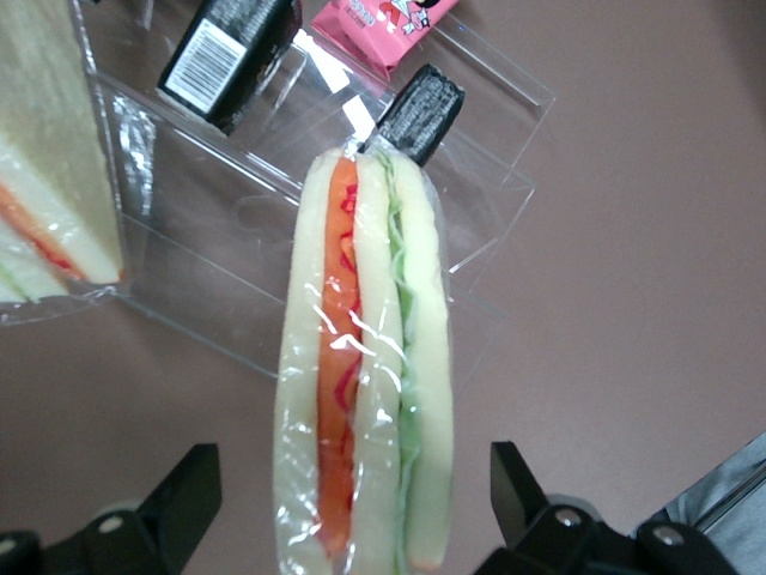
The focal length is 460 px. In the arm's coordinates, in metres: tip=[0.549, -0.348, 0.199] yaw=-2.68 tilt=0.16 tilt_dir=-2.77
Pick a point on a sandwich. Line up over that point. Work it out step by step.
Sandwich: at (365, 397)
Going straight down, the gripper lands at: (359, 446)
Gap right in the image ~ 0.000 m
Gap up in the image ~ 0.027 m
Image right, in the arm's axes = (cos(yaw), sin(yaw)) = (cos(-2.68), sin(-2.68)) = (-0.895, -0.445)
Image up, in the arm's axes = (-sin(yaw), cos(yaw)) = (0.445, -0.895)
Move = gap right * image right + gap up * image up = 0.000 * (-0.895, -0.445) + 0.027 * (0.445, -0.895) = (0.012, -0.024) m
New position = tip + move = (0.549, -0.348) + (0.012, -0.024) = (0.561, -0.372) m
Length of the move = sqrt(0.012**2 + (-0.024)**2) = 0.027 m
Already lined up (within 0.02 m)? 0.027 >= 0.02, so no
